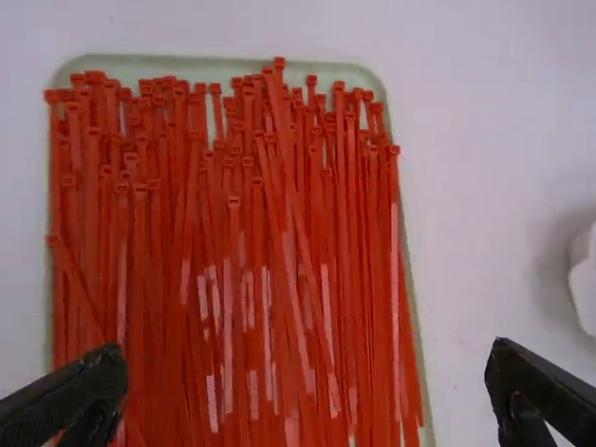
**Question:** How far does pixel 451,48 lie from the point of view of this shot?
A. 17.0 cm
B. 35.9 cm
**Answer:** B

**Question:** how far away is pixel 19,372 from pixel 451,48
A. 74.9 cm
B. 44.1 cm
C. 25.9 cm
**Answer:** B

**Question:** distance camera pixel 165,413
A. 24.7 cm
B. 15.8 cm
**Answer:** A

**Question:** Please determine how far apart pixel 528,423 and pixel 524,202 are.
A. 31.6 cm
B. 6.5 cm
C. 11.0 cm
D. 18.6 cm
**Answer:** A

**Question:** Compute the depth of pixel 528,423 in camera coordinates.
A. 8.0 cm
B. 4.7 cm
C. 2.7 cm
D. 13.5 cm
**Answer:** A

